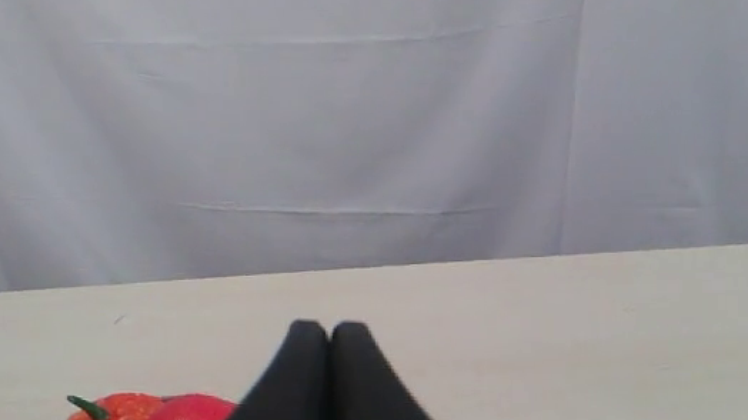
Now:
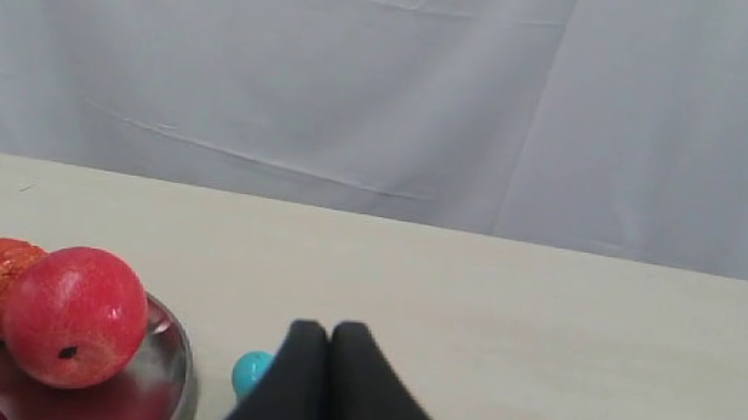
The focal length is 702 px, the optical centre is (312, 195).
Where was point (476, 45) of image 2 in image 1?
[495, 54]
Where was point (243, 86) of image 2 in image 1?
[285, 149]
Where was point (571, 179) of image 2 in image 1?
[625, 156]
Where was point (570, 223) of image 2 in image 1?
[636, 198]
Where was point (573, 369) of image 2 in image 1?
[660, 389]
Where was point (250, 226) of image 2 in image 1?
[324, 306]
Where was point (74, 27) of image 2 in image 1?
[120, 137]
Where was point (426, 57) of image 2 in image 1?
[450, 78]
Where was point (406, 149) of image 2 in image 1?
[454, 167]
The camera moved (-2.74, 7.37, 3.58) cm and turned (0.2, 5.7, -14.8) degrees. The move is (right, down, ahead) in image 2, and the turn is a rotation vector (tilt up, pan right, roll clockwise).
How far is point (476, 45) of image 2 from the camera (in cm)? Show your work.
Match in image 1: (495, 54)
Lens distortion: small
With the camera's turn undone = (495, 54) rotated by (-0.2, -5.7, 14.8) degrees = (451, 101)
Parallax in y = 101 - 45 = 56 px
Pixels from centre = 101 - 195 = -94 px
Depth = (focal length * move down - pixels from centre * move ahead) / parallax = (702 * 7.37 - (-94) * 3.58) / 56 = (5173.74 - (-336.52)) / 56 = 5510.26 / 56 = 98.4 cm
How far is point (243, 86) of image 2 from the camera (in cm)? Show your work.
Match in image 1: (285, 149)
Lens distortion: small
With the camera's turn undone = (285, 149) rotated by (-0.2, -5.7, 14.8) degrees = (228, 137)
Parallax in y = 137 - 86 = 51 px
Pixels from centre = 137 - 195 = -58 px
Depth = (focal length * move down - pixels from centre * move ahead) / parallax = (702 * 7.37 - (-58) * 3.58) / 51 = (5173.74 - (-207.64)) / 51 = 5381.38 / 51 = 105.5 cm
